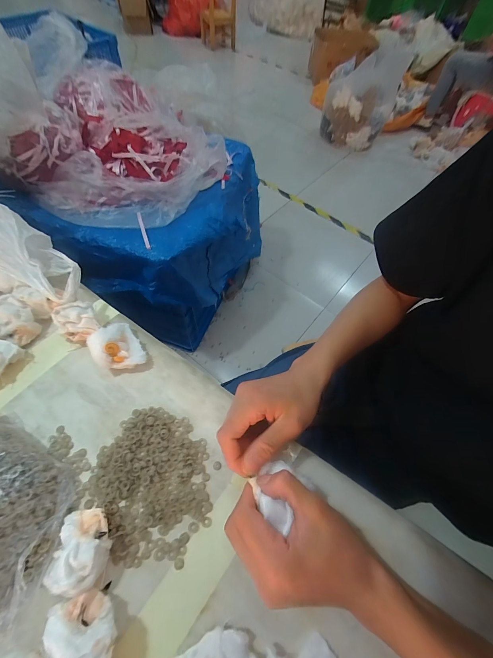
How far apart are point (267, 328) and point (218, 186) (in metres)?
0.620

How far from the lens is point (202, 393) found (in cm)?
33.5

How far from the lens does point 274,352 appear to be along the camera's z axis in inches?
45.92

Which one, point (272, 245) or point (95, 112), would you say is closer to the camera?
point (95, 112)

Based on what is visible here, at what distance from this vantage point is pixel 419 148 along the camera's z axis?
6.362 ft

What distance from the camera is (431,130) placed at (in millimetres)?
2011

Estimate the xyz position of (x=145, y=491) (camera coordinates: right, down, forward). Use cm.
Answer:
(-10.6, 17.0, 28.2)

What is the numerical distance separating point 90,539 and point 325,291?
4.365 ft

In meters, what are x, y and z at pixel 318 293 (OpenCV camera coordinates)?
(0.371, -0.184, 1.383)

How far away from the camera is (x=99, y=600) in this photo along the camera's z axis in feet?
0.760

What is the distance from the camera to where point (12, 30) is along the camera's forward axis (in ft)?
4.197

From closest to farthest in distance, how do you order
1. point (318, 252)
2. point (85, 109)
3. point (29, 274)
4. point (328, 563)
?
point (328, 563), point (29, 274), point (85, 109), point (318, 252)

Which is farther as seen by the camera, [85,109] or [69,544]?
[85,109]

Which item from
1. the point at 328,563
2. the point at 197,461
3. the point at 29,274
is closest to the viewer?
the point at 328,563

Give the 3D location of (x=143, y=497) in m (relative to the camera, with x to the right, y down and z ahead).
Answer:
(-0.108, 0.176, 0.280)

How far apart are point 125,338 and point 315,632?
0.355 metres

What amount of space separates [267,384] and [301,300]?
1080 millimetres

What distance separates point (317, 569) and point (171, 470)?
16.5cm

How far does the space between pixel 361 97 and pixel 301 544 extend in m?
2.363

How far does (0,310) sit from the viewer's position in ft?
1.124

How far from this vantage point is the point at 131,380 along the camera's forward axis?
0.344 metres

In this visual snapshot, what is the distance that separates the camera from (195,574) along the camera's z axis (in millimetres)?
255

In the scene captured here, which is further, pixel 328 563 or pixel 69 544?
pixel 69 544
